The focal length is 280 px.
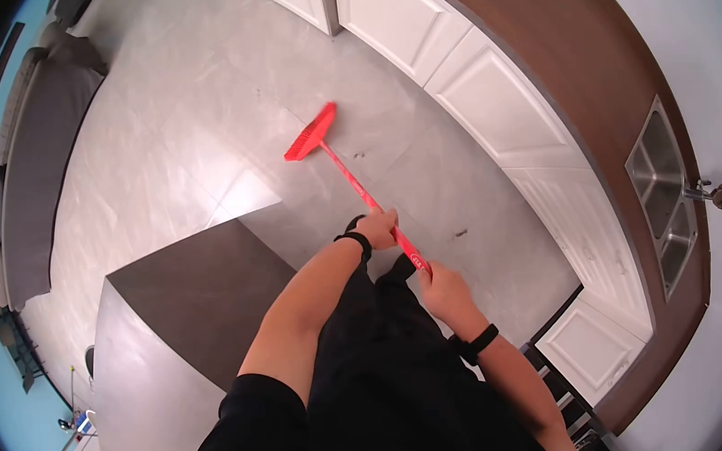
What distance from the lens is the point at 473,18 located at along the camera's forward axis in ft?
1.547

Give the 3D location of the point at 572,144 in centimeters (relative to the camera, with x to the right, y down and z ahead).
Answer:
(56.6, -23.1, 57.6)

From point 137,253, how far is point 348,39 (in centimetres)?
174.0

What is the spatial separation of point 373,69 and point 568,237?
1.245 meters

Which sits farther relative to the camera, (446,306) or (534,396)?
(446,306)

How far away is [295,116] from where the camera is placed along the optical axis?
126.2cm

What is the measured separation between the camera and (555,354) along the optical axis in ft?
3.968

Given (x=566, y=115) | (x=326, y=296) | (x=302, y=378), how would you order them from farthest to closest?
(x=566, y=115) > (x=326, y=296) > (x=302, y=378)

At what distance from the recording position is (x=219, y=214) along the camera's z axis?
1361 millimetres

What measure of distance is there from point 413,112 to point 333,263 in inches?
41.77

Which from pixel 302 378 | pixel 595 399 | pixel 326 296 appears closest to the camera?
pixel 302 378

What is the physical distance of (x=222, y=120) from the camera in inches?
50.08

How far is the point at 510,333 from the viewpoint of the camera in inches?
58.52

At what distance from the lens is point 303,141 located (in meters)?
1.241

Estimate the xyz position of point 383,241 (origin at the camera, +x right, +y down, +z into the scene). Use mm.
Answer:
(45, 32, 562)

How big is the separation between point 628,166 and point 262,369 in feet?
3.168

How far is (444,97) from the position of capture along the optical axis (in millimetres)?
1073

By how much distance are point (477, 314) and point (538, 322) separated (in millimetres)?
1572

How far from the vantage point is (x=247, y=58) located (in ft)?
4.002

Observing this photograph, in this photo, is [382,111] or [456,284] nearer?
[456,284]

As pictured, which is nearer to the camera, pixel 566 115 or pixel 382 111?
pixel 566 115

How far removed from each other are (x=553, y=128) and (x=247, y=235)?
1.299 meters

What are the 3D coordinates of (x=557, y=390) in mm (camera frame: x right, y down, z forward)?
(999, 838, 979)
